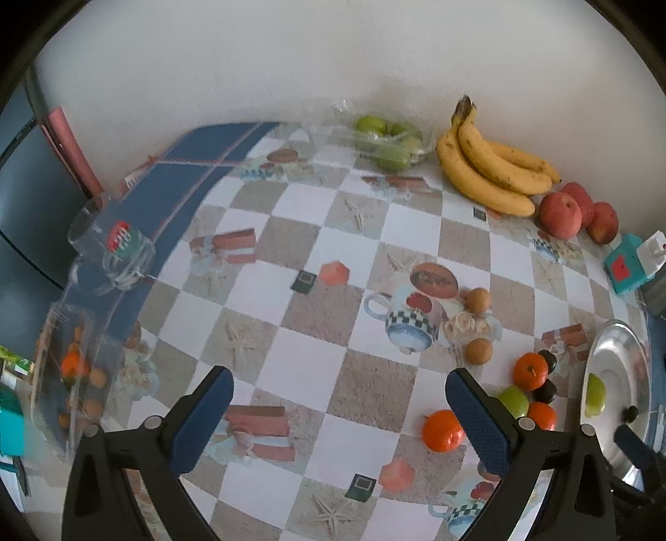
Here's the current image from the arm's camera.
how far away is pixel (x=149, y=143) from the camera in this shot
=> 0.517 m.
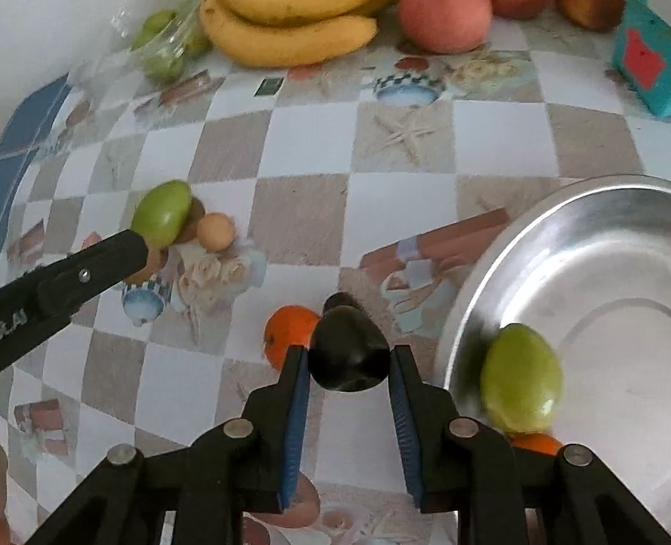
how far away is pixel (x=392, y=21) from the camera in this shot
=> 0.280 m.
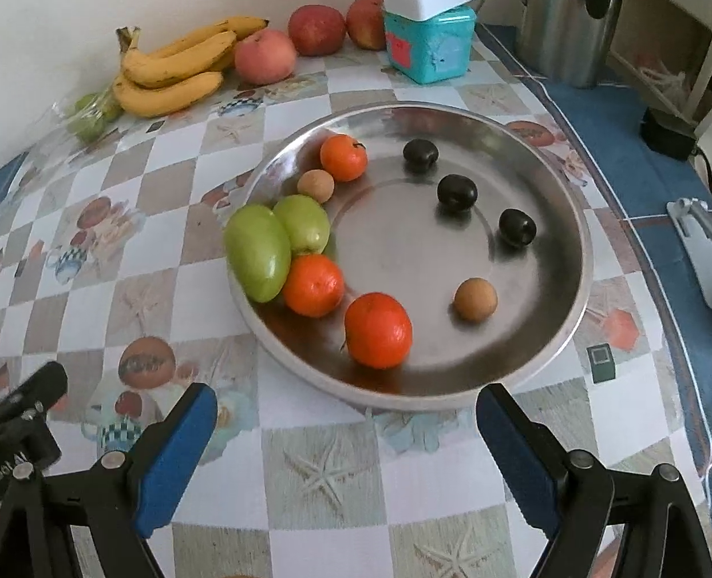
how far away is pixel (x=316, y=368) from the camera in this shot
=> 0.169 m.
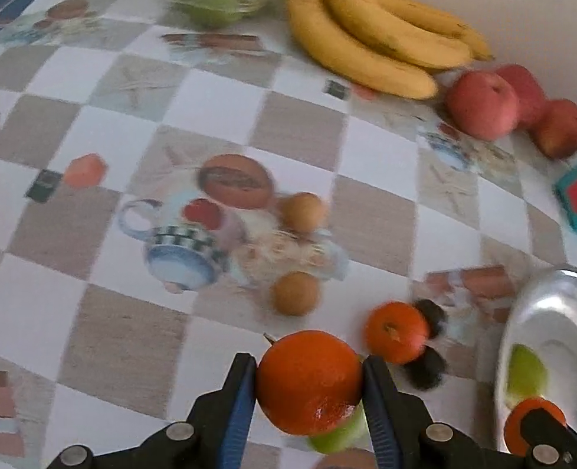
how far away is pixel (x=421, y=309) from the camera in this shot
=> 0.209 m.
